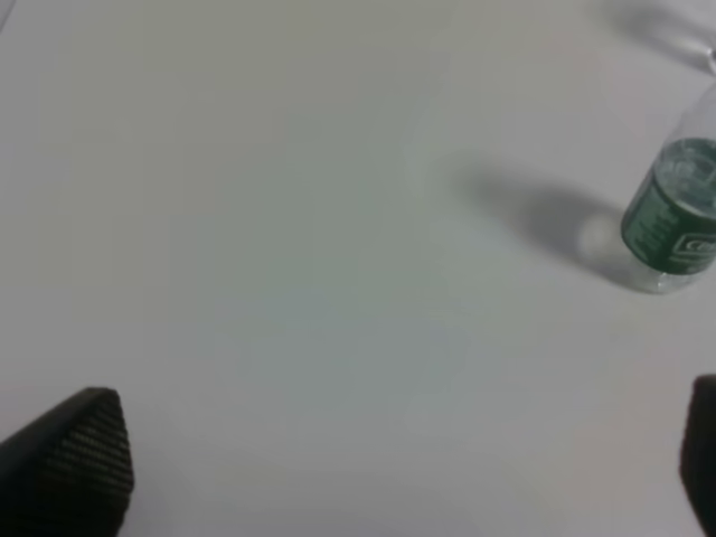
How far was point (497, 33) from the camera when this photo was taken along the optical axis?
60.3 centimetres

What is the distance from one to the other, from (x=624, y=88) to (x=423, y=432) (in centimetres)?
35.4

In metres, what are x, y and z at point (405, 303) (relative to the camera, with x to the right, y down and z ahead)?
(0.029, 0.024, 0.408)

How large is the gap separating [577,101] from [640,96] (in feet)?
0.17

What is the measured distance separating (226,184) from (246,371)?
151 mm

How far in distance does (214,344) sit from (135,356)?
4.3 cm

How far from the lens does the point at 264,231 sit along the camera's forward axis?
1.454 ft

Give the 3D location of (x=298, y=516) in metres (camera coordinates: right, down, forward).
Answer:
(-0.028, 0.120, 0.327)

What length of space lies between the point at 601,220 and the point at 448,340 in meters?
0.15

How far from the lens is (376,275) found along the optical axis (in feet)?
1.38

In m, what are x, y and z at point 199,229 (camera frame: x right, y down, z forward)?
(-0.102, -0.022, 0.442)

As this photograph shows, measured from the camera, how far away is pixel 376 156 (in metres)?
0.49

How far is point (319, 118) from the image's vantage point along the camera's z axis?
1.702ft

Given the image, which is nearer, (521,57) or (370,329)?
(370,329)

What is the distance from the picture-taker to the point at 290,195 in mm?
465

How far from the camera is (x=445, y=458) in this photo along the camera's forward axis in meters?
0.35

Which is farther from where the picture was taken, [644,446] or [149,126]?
[149,126]

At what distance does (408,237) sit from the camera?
0.44 m

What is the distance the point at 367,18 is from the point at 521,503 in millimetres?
442

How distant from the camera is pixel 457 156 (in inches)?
19.52

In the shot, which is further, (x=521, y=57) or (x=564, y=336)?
(x=521, y=57)
